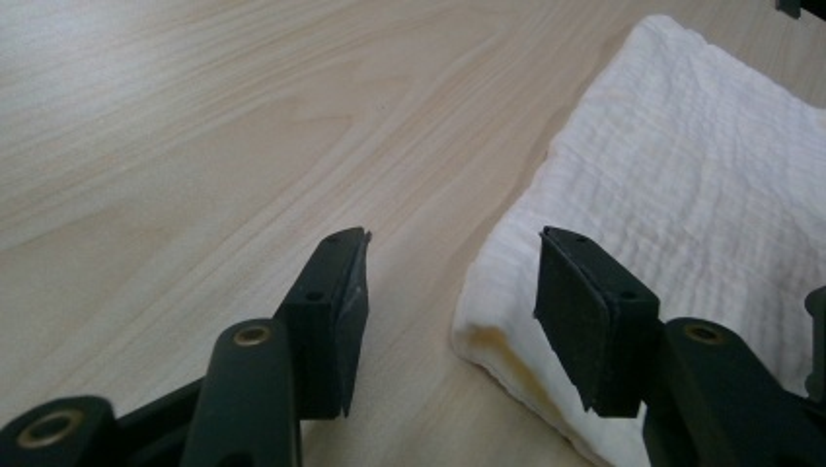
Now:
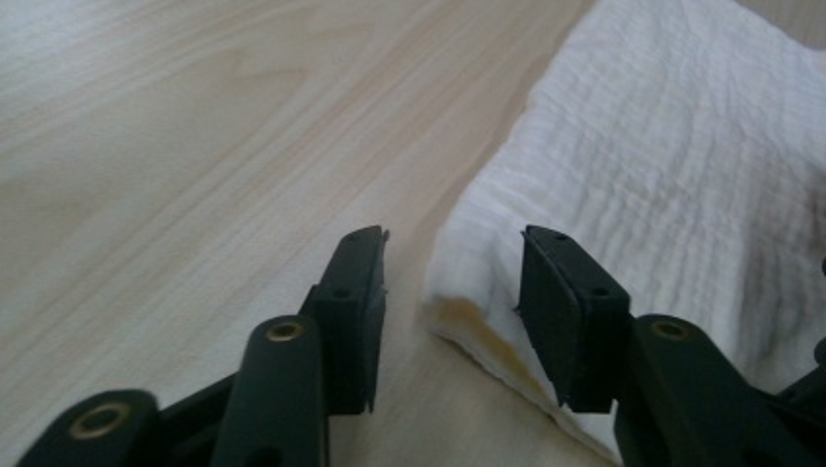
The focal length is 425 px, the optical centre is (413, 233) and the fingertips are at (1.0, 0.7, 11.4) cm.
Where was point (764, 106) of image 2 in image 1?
[769, 159]
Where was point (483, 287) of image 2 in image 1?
[509, 316]
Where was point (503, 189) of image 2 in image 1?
[527, 230]
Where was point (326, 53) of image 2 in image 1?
[370, 102]
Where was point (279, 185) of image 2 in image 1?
[328, 219]
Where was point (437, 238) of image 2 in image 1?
[468, 272]
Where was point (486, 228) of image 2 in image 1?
[512, 265]
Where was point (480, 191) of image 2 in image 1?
[506, 231]
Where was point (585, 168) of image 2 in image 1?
[601, 213]
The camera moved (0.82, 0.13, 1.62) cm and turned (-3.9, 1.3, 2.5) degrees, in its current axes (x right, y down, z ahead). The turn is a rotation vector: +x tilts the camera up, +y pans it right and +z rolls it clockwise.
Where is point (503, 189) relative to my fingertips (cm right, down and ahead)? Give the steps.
Match in image 1: (527, 230)
Lens distortion: small
Without the rotation = (527, 230) rotated by (3.9, -1.3, -2.5) degrees = (516, 196)
Parallax in x = 516 - 503 = 13 px
Pixels from centre = 516 - 413 = 103 px
Depth = (focal length * move right - pixels from centre * move ahead) / parallax = (425 * 0.82 - 103 * 1.62) / 13 = (348.5 - 166.86) / 13 = 181.64 / 13 = 14.0 cm
Right of the camera = (x - centre x) * depth / focal length = (503 - 413) * 14.0 / 425 = 3.0 cm
Down from the camera = (y - centre y) * depth / focal length = (189 - 233) * 14.0 / 425 = -1.4 cm
From the fingertips = (right, down, depth) - fingertips = (3.0, -1.4, 14.0) - (1.0, 0.7, 11.4) = (2.0, -2.1, 2.6) cm
Between the fingers? no
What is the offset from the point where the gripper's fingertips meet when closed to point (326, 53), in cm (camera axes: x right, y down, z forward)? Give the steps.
Match in image 1: (370, 102)
Lens distortion: small
Without the rotation = (370, 102) rotated by (3.9, -1.3, -2.5) degrees = (353, 71)
Parallax in x = 353 - 326 = 27 px
Pixels from centre = 353 - 413 = -60 px
Depth = (focal length * move right - pixels from centre * move ahead) / parallax = (425 * 0.82 - (-60) * 1.62) / 27 = (348.5 - (-97.2)) / 27 = 445.7 / 27 = 16.5 cm
Right of the camera = (x - centre x) * depth / focal length = (326 - 413) * 16.5 / 425 = -3.4 cm
Down from the camera = (y - centre y) * depth / focal length = (53 - 233) * 16.5 / 425 = -7.0 cm
From the fingertips = (right, down, depth) - fingertips = (-3.4, -7.0, 16.5) - (1.0, 0.7, 11.4) = (-4.4, -7.7, 5.1) cm
Between the fingers? no
